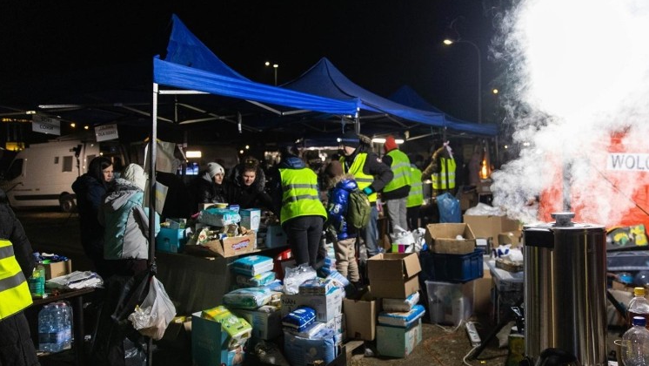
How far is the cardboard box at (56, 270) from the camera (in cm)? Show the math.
Endpoints: (45, 272), (71, 267)
True size ~ 27.3 cm
Apparent size = sqrt((71 - 45)**2 + (272 - 267)**2) = 26 px
Focal length ~ 470 px
Depth = focal length * true size / apparent size = 470 * 27.3 / 26 = 493.5 cm
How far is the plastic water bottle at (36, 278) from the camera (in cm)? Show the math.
Endpoints: (37, 253), (37, 297)
True size ~ 36.3 cm
Apparent size = 297 - 253 = 44 px
Depth = focal length * true size / apparent size = 470 * 36.3 / 44 = 387.8 cm
